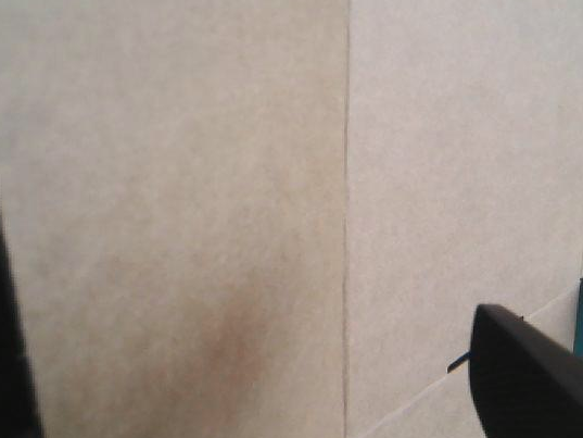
The point at (413, 302) appears at a camera distance of 0.19 meters.
The point at (408, 92) appears at a camera distance of 0.16 meters.
The point at (88, 357) appears at a camera distance of 0.10 meters.
The point at (393, 372) appears at a camera distance of 0.20 meters.
The point at (429, 157) appears at a camera distance of 0.18 meters.
The point at (398, 224) appears at a camera distance of 0.18 meters.
The camera depth at the point at (484, 92) is 0.19 meters.
Between the point at (484, 92) and the point at (413, 302), the distance is 0.08 meters.
